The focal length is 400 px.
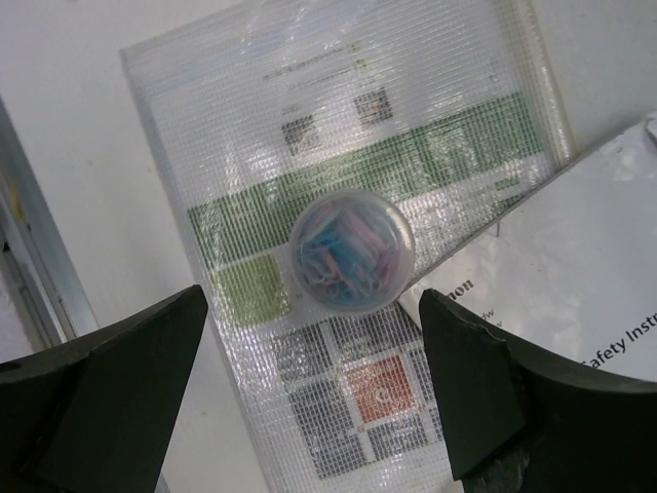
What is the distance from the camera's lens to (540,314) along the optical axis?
0.731ft

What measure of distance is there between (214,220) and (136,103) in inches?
3.42

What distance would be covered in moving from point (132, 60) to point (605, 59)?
0.280 meters

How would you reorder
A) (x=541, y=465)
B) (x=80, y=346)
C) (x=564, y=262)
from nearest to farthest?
(x=541, y=465) → (x=80, y=346) → (x=564, y=262)

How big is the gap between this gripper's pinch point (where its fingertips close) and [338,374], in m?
0.108

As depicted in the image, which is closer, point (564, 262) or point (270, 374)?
point (564, 262)

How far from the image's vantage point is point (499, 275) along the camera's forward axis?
0.223 meters

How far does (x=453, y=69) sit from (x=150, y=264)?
0.705ft

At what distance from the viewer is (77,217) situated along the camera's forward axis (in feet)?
0.817

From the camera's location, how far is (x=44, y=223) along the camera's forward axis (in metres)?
0.254

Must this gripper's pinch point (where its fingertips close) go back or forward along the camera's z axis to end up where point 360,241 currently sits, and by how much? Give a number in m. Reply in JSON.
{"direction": "forward", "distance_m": 0.045}

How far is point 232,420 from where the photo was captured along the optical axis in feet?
0.812

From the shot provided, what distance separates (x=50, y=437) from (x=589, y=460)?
86 mm

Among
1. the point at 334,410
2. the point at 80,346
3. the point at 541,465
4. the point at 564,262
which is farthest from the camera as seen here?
the point at 334,410

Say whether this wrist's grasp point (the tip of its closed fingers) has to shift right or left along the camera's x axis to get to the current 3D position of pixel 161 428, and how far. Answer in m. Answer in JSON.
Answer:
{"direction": "left", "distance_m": 0.041}

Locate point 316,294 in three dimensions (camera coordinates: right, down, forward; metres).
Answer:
(-0.006, 0.020, 0.196)

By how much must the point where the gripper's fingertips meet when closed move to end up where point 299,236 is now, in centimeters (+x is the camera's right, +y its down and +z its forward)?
(-0.8, -2.4, 4.7)

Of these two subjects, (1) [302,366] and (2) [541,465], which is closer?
(2) [541,465]

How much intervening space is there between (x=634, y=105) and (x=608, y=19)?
5.2cm

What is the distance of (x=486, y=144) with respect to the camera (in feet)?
0.758

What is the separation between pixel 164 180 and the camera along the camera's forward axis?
0.800ft

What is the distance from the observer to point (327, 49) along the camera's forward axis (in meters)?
0.234

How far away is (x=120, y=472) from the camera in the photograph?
3.58 inches

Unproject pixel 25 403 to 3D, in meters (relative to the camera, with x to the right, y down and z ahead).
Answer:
(-0.047, 0.024, 0.062)

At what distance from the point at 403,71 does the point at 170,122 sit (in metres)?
0.142

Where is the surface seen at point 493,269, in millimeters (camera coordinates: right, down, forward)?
(91, 10, 223)

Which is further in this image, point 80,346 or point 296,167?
point 296,167
